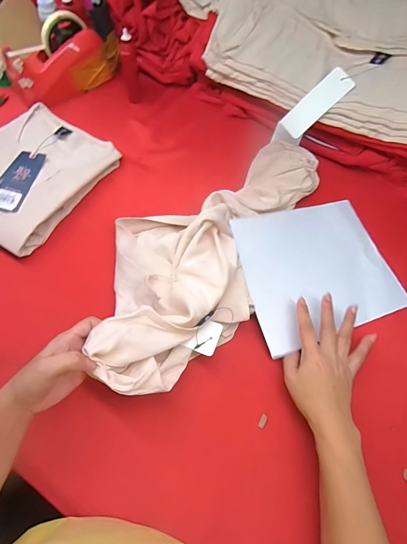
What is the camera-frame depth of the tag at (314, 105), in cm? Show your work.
Opposite edges: (282, 138), (347, 74)
Real size across the view ≈ 16.0 cm
Apparent size = √((347 - 282)² + (138 - 74)²) = 91 px
Focal length ≈ 310 px
Depth = focal length × real size / apparent size = 310 × 16.0 / 91 = 54.5 cm
